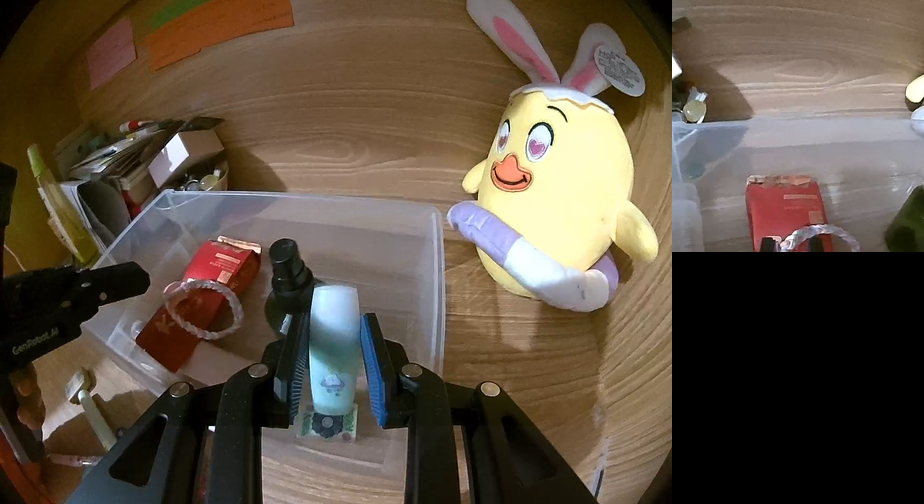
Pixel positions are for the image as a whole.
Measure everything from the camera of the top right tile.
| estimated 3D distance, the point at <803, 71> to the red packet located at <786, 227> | 191 millimetres |
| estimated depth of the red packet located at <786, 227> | 175 millimetres |
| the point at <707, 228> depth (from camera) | 193 millimetres |
